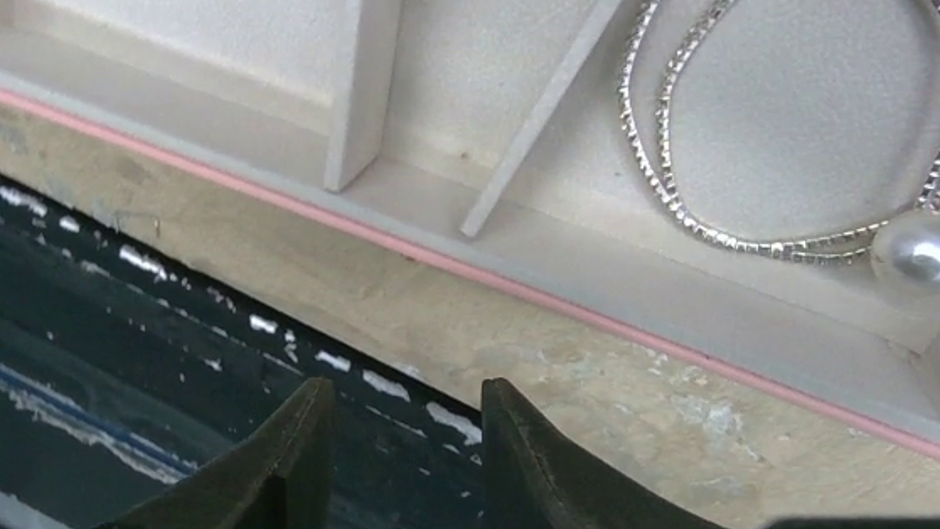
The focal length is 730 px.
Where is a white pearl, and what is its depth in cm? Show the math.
Position in the image: (923, 251)
Edges: (910, 211), (933, 293)
Size in the image = √((933 − 910)² + (293 − 211)²) = 85 px
True size ≈ 1.6 cm
Distance from the camera = focal length × true size / size in the image = 730 × 1.6 / 85 = 13.7 cm
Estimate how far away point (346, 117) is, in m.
0.13
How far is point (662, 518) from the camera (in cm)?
7.9
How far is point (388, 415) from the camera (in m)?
0.19
